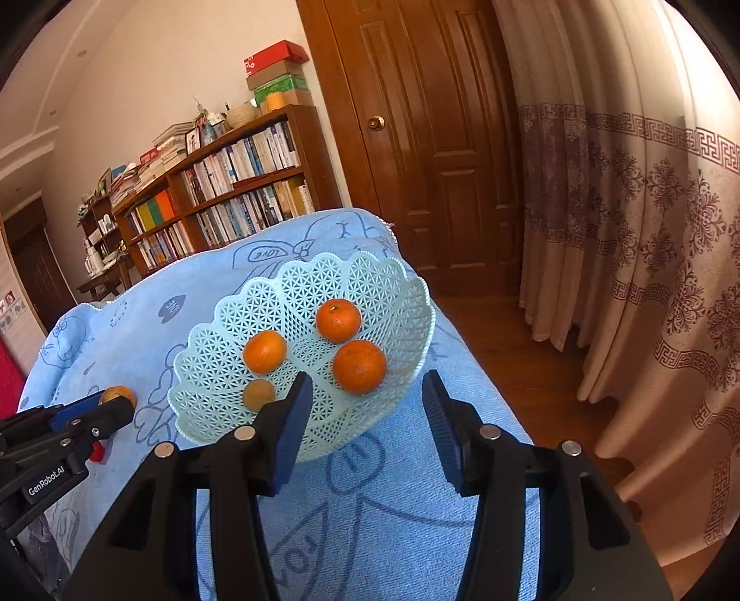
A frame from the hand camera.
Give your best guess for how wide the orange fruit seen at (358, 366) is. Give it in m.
Looks like 0.038 metres.

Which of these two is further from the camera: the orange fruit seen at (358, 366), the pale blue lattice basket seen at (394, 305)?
The more distant is the pale blue lattice basket.

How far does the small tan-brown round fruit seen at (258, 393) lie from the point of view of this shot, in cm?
About 19.9 centimetres.

